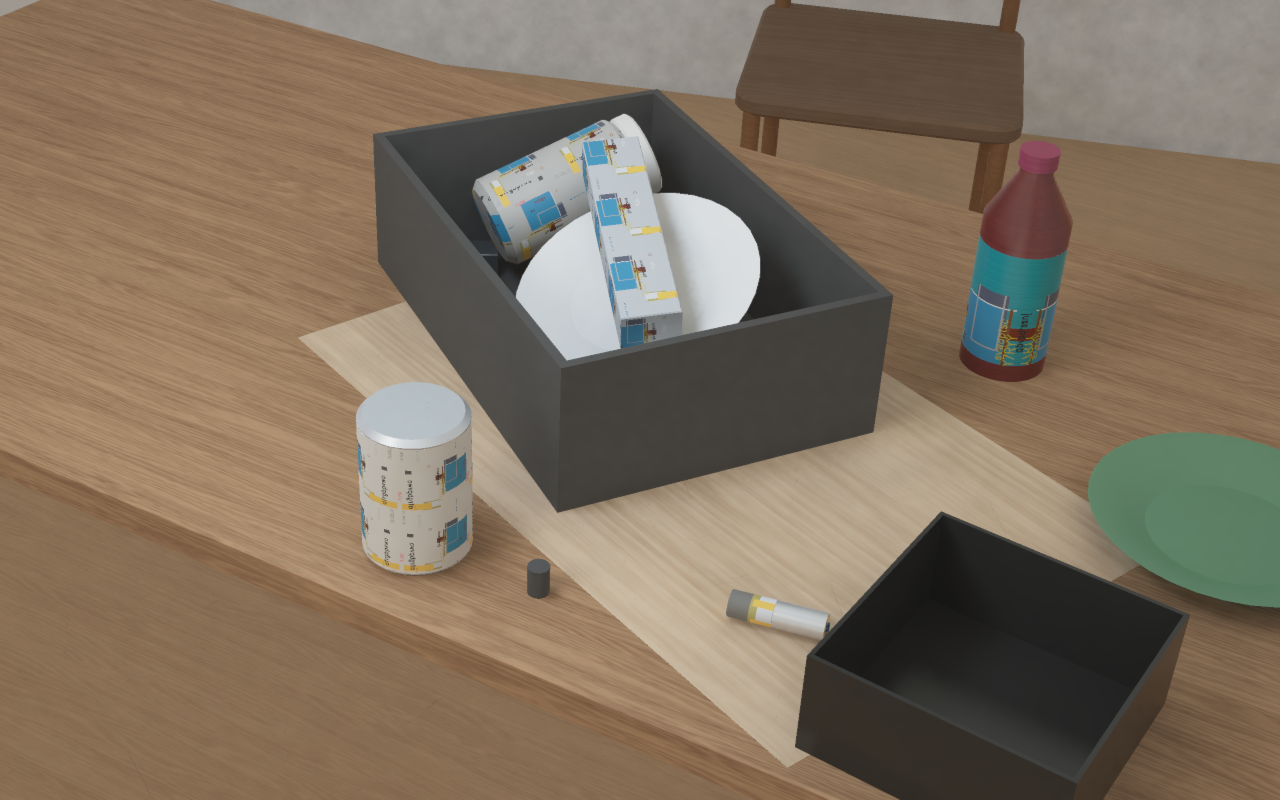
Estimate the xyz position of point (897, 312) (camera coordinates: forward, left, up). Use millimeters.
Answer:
(1493, -216, 73)

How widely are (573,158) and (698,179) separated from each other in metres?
0.119

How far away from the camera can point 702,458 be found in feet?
4.191

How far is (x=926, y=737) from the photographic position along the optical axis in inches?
39.25

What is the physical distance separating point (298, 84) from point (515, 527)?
2.510 ft

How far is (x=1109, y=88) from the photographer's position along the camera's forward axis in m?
3.659

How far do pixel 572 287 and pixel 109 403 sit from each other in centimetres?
35.8

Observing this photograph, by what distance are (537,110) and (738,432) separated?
386mm

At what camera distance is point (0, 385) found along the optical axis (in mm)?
1342

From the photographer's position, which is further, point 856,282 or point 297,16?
point 297,16

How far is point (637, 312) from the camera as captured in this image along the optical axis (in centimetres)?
127.3

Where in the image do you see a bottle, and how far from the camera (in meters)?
[1018, 271], 1.356 meters

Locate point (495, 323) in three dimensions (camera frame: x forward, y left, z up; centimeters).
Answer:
(127.7, 10.4, 5.5)

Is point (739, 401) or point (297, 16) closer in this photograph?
point (739, 401)

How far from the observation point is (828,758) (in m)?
1.051

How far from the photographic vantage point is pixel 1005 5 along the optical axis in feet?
9.717

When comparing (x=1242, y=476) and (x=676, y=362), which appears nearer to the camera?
(x=676, y=362)

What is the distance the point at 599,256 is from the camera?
4.555ft

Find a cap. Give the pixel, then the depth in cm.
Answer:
[538, 578], 115.6 cm
